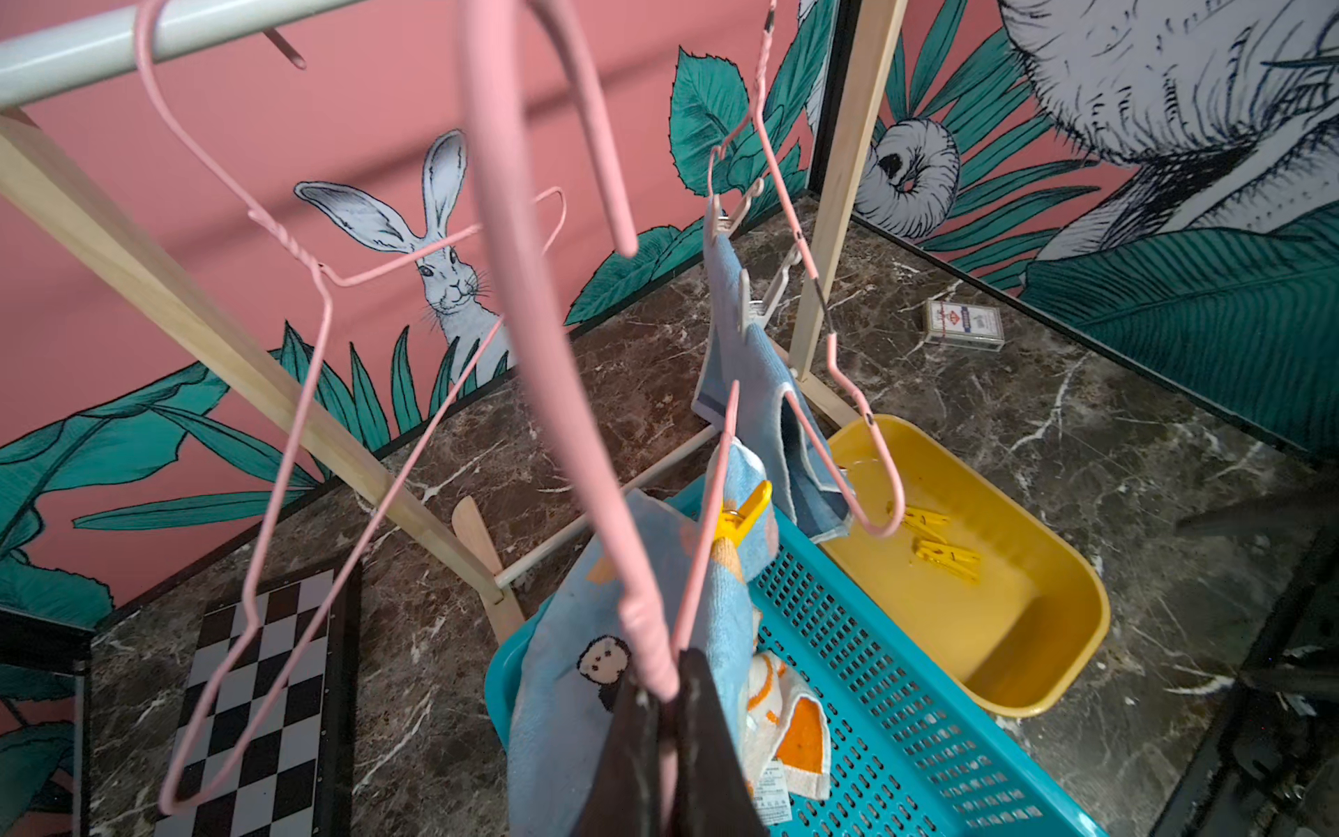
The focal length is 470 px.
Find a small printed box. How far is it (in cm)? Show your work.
Pixel: (959, 323)
Opposite edges: (925, 320), (1002, 330)
Apparent size = √((1002 - 925)² + (330 - 320)²) = 78 px
Real size ≈ 9.5 cm
Depth = focal length × real size / apparent size = 470 × 9.5 / 78 = 57.2 cm
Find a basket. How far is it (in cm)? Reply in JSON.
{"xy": [932, 774], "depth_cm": 34.7}
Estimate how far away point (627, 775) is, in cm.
6.5
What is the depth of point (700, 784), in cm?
6.4
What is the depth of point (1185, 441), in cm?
51.2
